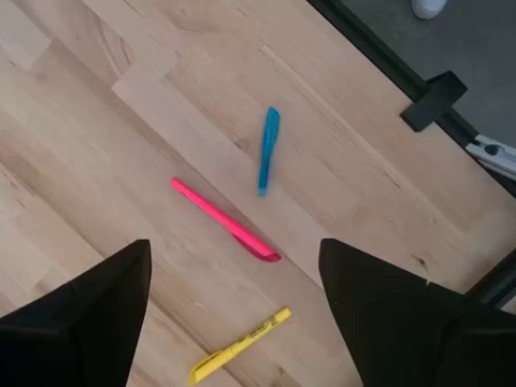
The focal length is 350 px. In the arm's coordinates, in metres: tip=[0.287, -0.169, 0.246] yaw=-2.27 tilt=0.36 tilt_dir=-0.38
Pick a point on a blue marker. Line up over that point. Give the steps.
Blue marker: at (268, 148)
Going straight down, the gripper lands at: (246, 212)
Offset right in the image ≈ 0.023 m
Offset up in the image ≈ 0.065 m
Image right, in the arm's axes = (cos(yaw), sin(yaw)) = (cos(-2.27), sin(-2.27)) = (-0.644, -0.765)
Image up, in the arm's axes = (-sin(yaw), cos(yaw)) = (0.765, -0.644)
Move = offset right · image right + offset up · image up = 0.023 · (-0.644, -0.765) + 0.065 · (0.765, -0.644) = (0.035, -0.059) m
Goal = tip + move = (0.287, -0.169) + (0.035, -0.059) = (0.322, -0.228) m
Distance to move = √(0.035² + (-0.059)²) = 0.069 m
Already lined up (within 0.02 m)? 0.069 ≥ 0.02, so no
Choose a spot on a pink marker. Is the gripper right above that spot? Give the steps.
Pink marker: at (226, 221)
Going straight down, the gripper lands at: (246, 212)
Offset right in the image ≈ -0.021 m
Offset up in the image ≈ -0.010 m
Image right, in the arm's axes = (cos(yaw), sin(yaw)) = (cos(-2.27), sin(-2.27)) = (-0.644, -0.765)
Image up, in the arm's axes = (-sin(yaw), cos(yaw)) = (0.765, -0.644)
Move = offset right · image right + offset up · image up = -0.021 · (-0.644, -0.765) + (-0.010) · (0.765, -0.644) = (0.006, 0.023) m
Goal = tip + move = (0.287, -0.169) + (0.006, 0.023) = (0.293, -0.146) m
Distance to move = √(0.006² + 0.023²) = 0.024 m
Lined up (within 0.02 m)? 0.024 ≥ 0.02, so no
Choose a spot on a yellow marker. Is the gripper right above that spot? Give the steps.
Yellow marker: at (239, 344)
Going straight down, the gripper lands at: (246, 212)
Offset right in the image ≈ -0.009 m
Offset up in the image ≈ -0.142 m
Image right, in the arm's axes = (cos(yaw), sin(yaw)) = (cos(-2.27), sin(-2.27)) = (-0.644, -0.765)
Image up, in the arm's axes = (-sin(yaw), cos(yaw)) = (0.765, -0.644)
Move = offset right · image right + offset up · image up = -0.009 · (-0.644, -0.765) + (-0.142) · (0.765, -0.644) = (-0.103, 0.098) m
Goal = tip + move = (0.287, -0.169) + (-0.103, 0.098) = (0.184, -0.071) m
Distance to move = √((-0.103)² + 0.098²) = 0.142 m
Lined up (within 0.02 m)? 0.142 ≥ 0.02, so no
